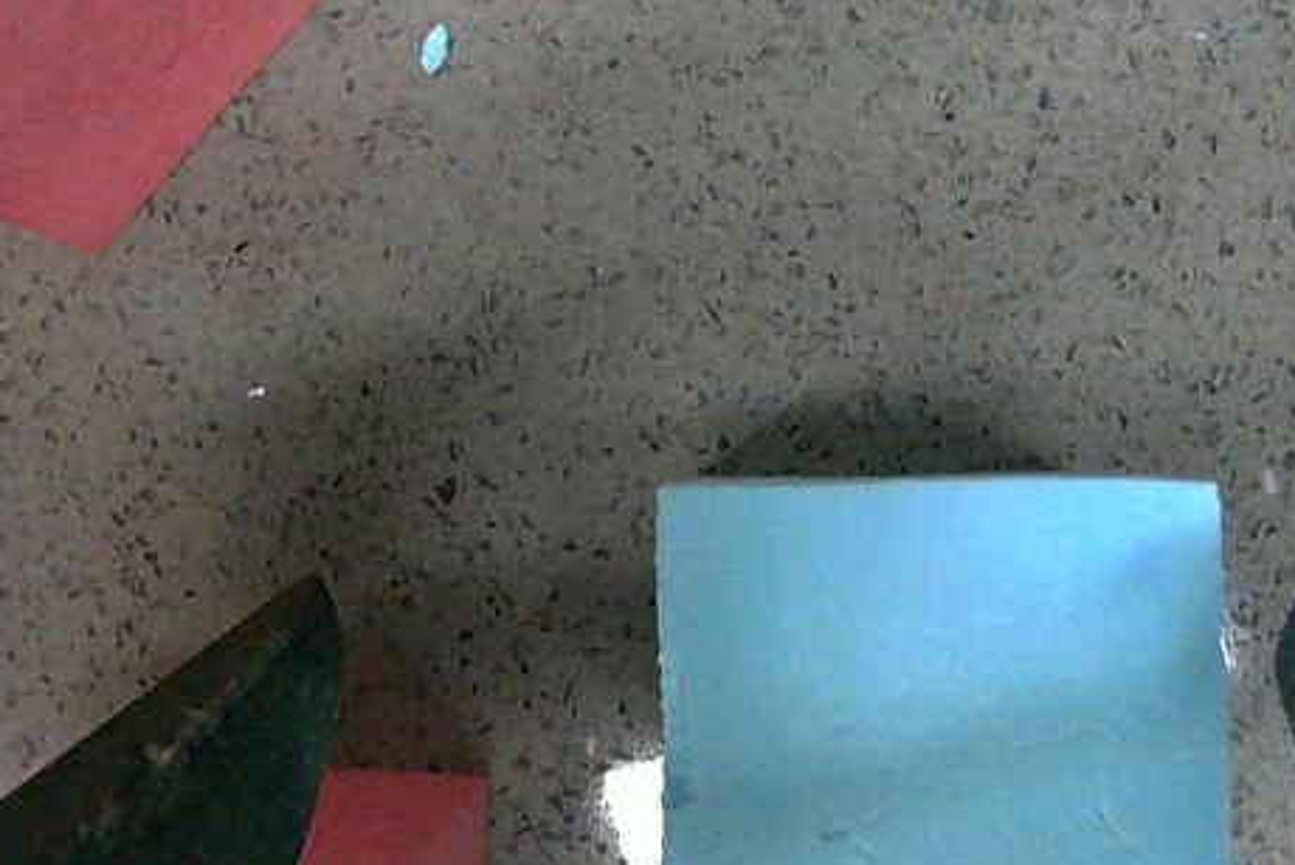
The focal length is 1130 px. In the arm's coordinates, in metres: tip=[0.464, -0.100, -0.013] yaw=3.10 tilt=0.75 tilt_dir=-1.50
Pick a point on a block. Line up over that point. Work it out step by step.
Block: at (938, 756)
Where the gripper would land: (807, 628)
Gap right in the image ≈ 0.014 m
Gap up in the image ≈ -0.012 m
Image right, in the arm's axes = (cos(yaw), sin(yaw)) = (cos(3.10), sin(3.10)) = (-0.999, 0.042)
Image up, in the arm's axes = (-sin(yaw), cos(yaw)) = (-0.042, -0.999)
Move = gap right × image right + gap up × image up = 0.014 × (-0.999, 0.042) + (-0.012) × (-0.042, -0.999) = (-0.013, 0.013) m
Goal = tip + move = (0.464, -0.100) + (-0.013, 0.013) = (0.451, -0.087) m
Length of the move = √((-0.013)² + 0.013²) = 0.018 m
Already lined up (within 0.02 m)? 0.018 < 0.02, so yes
